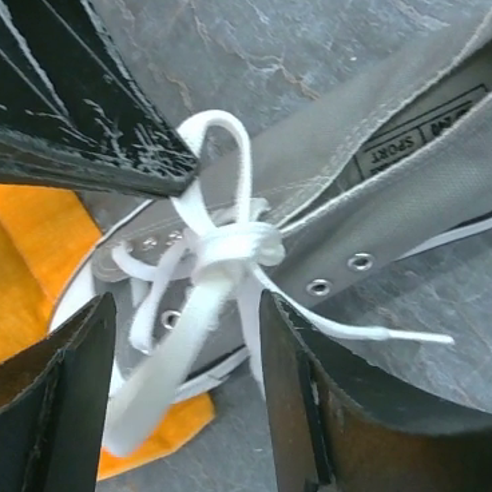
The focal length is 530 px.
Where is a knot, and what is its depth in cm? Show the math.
Pixel: (234, 248)
Edge pixels: (196, 256), (282, 246)
Size in pixels = sqrt((282 - 196)^2 + (256 - 246)^2) = 87 px
Actual size ≈ 2.6 cm
Depth = focal length * actual size / size in pixels = 530 * 2.6 / 87 = 15.8 cm
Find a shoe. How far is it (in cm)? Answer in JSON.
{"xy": [469, 127], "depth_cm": 13.7}
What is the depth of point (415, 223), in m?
0.157
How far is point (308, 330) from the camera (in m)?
0.116
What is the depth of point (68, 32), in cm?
13.8
